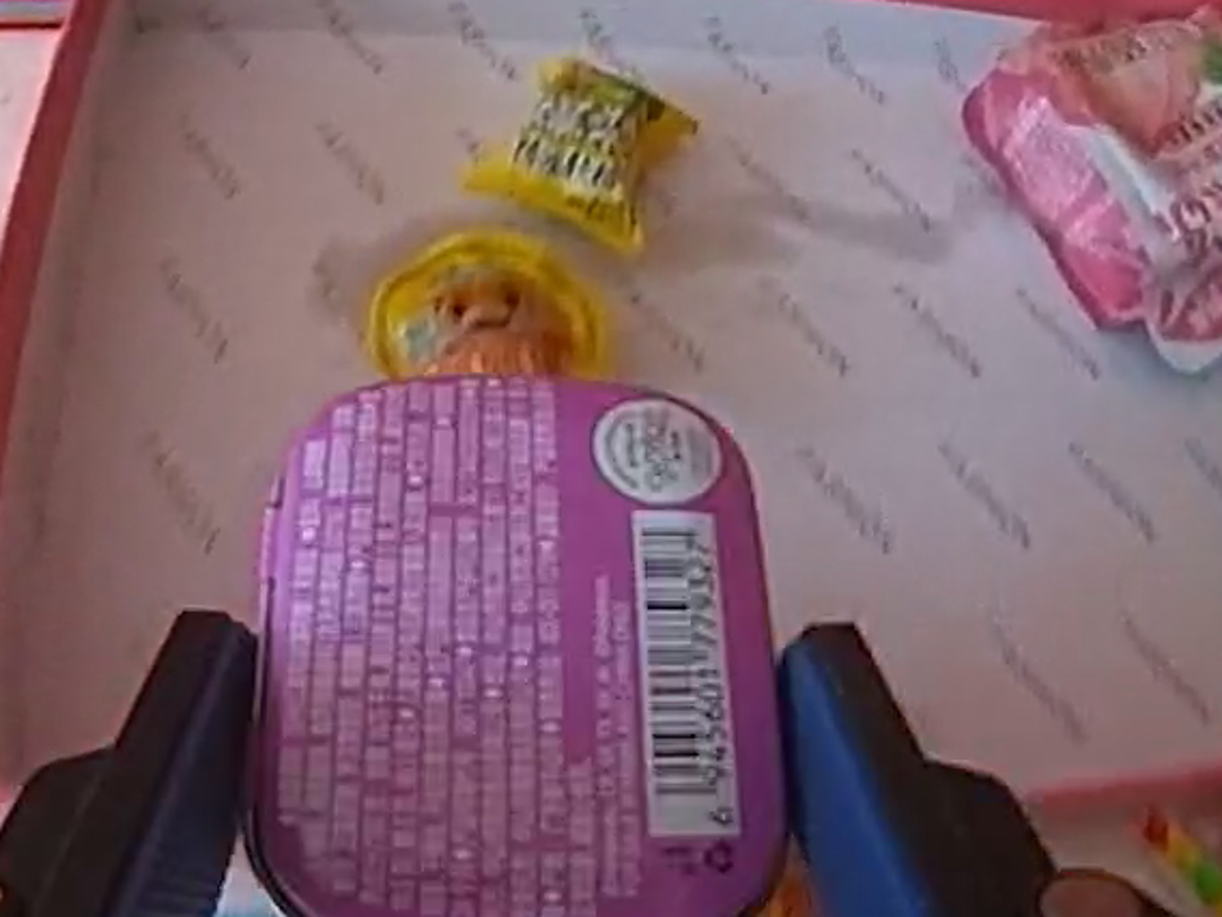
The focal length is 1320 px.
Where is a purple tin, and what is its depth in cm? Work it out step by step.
Position in the image: (513, 668)
Edge pixels: (259, 668), (777, 682)
Size in pixels = sqrt((777 - 259)^2 + (682 - 668)^2) = 518 px
Physical size: about 4.5 cm
Distance from the camera = focal length * physical size / size in pixels = 1320 * 4.5 / 518 = 11.5 cm
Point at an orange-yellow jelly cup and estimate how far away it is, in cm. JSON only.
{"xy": [487, 308], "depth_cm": 20.0}
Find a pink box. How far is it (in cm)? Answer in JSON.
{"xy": [46, 390], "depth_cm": 19.5}
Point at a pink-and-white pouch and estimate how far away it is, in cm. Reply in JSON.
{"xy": [1182, 179], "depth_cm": 22.7}
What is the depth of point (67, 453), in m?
0.20
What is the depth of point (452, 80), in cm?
25.8
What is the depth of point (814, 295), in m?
0.24
